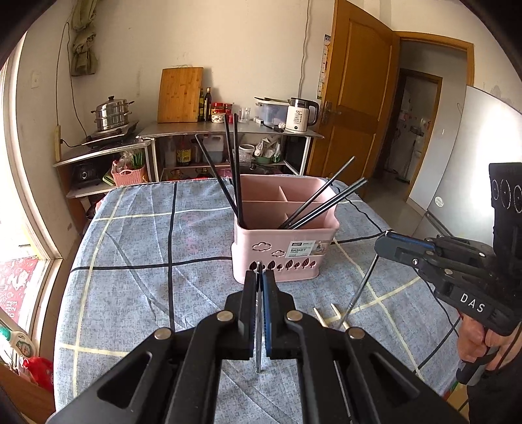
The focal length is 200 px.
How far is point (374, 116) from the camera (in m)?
1.365
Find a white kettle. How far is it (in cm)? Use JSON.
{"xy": [298, 113], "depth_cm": 113.1}
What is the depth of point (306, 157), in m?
1.331
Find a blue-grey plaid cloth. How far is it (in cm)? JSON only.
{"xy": [147, 231], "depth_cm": 36.7}
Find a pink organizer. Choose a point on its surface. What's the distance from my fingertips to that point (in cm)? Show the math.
Where the fingertips would meet: pixel (257, 276), depth ≈ 13.1 cm
Pink organizer: pixel (294, 253), depth ≈ 28.8 cm
Ahead = object depth − fingertip depth = 28.8 − 13.1 = 15.7 cm
Right of the fingertips ≈ 5.3 cm
Down from the fingertips ≈ 0.8 cm
Straight-line distance = √(ahead² + right² + down²) = √(15.7² + 5.3² + 0.8²) = 16.6 cm
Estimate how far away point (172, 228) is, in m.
0.385
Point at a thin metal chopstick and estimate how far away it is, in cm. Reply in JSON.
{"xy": [361, 181], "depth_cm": 19.8}
